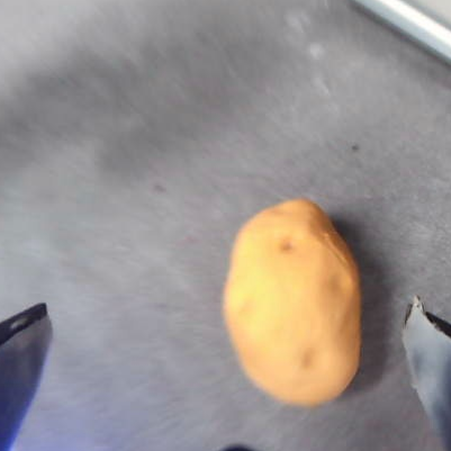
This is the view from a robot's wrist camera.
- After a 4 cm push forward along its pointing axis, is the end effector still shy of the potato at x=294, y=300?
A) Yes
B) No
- A) Yes
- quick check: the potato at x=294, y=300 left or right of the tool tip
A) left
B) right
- B) right
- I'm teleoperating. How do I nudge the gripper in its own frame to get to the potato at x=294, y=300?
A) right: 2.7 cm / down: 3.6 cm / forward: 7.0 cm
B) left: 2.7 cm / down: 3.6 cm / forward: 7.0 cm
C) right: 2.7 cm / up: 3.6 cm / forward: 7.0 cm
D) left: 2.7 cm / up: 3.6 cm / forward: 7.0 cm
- A) right: 2.7 cm / down: 3.6 cm / forward: 7.0 cm
